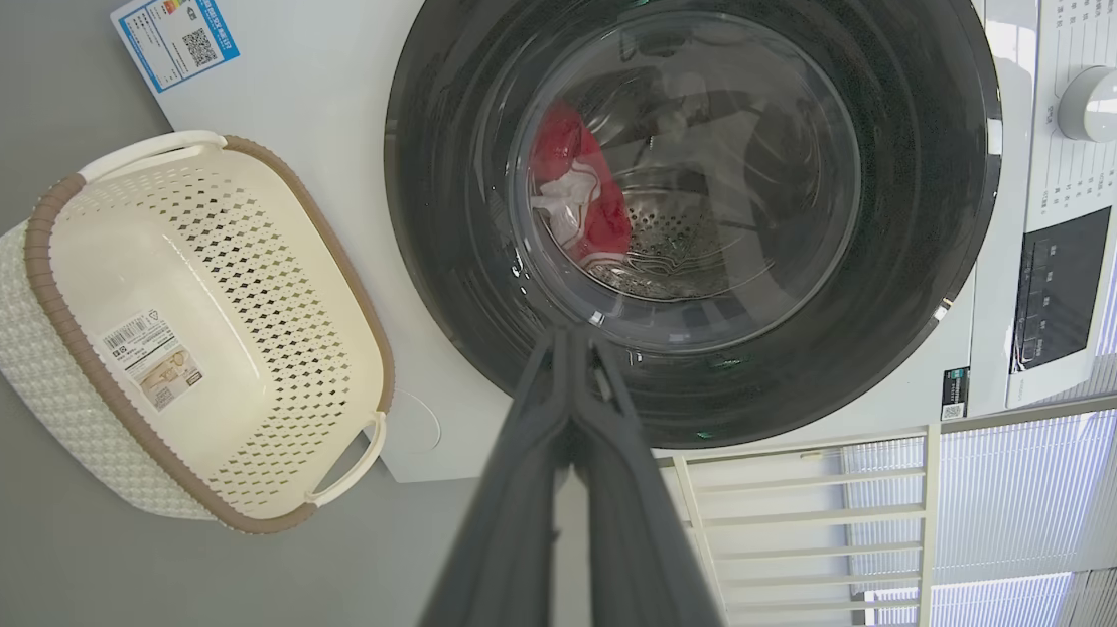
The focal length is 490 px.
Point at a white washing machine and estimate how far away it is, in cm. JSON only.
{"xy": [323, 34], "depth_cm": 37.2}
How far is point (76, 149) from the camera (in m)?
0.368
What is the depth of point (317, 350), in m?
0.475
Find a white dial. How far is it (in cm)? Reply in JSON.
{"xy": [1099, 105], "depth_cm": 31.6}
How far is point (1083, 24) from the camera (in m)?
0.308
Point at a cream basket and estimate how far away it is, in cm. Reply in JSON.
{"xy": [193, 336], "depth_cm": 42.6}
